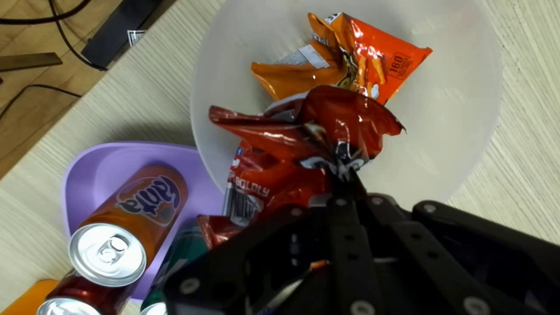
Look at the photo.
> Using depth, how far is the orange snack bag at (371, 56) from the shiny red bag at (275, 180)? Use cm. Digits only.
11.7
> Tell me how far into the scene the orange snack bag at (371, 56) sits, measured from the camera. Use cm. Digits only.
21.5
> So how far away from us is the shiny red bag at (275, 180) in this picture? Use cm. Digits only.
15.4
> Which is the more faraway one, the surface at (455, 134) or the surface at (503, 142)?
surface at (503, 142)
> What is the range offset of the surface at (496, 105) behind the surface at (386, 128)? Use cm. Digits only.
6.3
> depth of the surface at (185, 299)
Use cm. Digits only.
8.2
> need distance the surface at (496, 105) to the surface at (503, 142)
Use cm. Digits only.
11.2
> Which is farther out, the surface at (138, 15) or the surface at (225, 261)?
surface at (138, 15)
